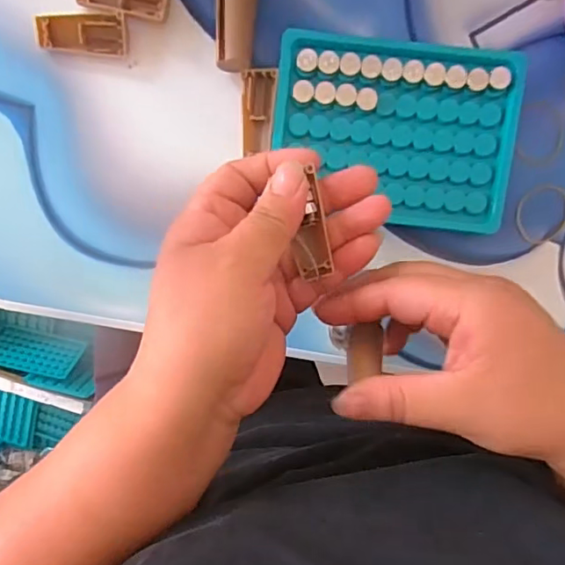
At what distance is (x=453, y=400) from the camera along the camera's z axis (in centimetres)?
22.8

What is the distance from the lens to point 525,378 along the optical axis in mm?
220

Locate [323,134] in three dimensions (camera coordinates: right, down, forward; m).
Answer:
(0.022, -0.079, 0.321)

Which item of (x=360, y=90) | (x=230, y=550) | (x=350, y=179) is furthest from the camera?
(x=360, y=90)

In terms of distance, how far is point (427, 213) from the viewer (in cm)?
32.2

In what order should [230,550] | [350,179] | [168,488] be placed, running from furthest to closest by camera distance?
[350,179]
[168,488]
[230,550]

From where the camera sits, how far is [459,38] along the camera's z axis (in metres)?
0.340

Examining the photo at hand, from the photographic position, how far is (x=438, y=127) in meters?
0.323

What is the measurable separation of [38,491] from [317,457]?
0.145 meters

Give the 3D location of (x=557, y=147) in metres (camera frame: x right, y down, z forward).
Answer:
(0.158, -0.075, 0.342)

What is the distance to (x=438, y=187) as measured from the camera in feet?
1.057

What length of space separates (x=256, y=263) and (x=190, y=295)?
30mm

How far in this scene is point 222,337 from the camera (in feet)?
0.685

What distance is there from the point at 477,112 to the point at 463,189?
4.1 centimetres

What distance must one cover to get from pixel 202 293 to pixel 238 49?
0.552 ft

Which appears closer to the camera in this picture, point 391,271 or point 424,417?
point 424,417

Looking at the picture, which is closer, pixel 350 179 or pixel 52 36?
pixel 350 179

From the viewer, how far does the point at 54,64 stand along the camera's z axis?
31.9 centimetres

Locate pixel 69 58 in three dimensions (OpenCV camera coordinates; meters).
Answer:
(-0.121, -0.123, 0.319)

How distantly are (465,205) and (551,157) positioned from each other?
0.064 m

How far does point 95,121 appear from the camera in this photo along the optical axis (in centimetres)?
31.8

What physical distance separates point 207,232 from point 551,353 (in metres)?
0.151

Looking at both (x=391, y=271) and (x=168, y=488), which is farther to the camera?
(x=391, y=271)
